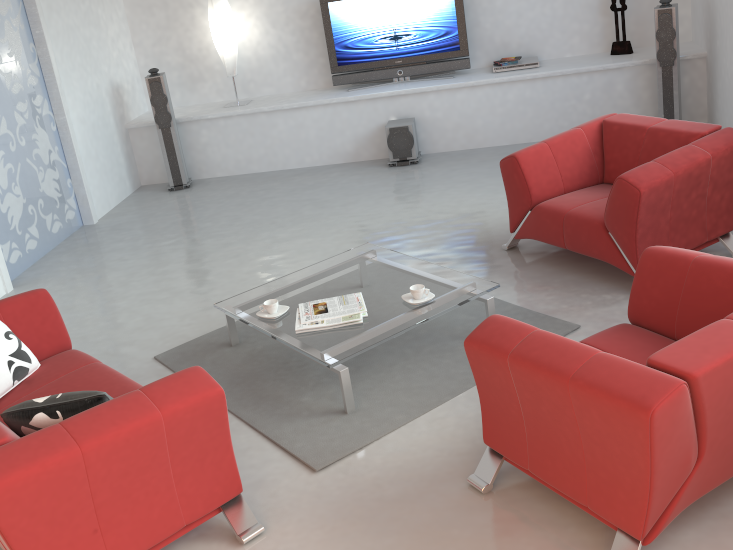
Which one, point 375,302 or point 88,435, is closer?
point 88,435

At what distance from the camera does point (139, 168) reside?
8942 mm

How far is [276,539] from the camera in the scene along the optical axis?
136 inches

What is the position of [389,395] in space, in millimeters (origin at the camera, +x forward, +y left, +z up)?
(4315, -111, -580)

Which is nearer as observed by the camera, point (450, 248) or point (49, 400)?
point (49, 400)

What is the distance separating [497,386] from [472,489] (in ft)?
1.60

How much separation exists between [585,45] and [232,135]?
11.6ft

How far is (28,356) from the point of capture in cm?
422

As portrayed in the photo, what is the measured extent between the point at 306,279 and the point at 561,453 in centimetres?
228

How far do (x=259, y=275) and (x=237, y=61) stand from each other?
3654mm

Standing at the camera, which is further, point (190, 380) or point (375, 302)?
point (375, 302)

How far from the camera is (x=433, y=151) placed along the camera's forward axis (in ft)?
27.7

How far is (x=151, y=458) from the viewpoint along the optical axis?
126 inches

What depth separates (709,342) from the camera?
2.86 meters

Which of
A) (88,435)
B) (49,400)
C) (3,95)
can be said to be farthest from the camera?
(3,95)

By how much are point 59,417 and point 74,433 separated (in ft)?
0.77

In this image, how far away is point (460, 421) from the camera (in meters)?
4.02

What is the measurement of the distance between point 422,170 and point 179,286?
108 inches

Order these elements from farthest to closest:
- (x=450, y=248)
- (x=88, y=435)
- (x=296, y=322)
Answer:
(x=450, y=248) → (x=296, y=322) → (x=88, y=435)

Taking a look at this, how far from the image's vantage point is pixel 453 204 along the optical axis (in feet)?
22.7

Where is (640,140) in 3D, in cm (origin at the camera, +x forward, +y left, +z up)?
(544, -169, 83)

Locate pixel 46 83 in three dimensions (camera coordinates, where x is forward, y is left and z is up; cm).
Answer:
(747, 273, 163)

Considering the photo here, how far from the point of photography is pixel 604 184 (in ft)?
18.7
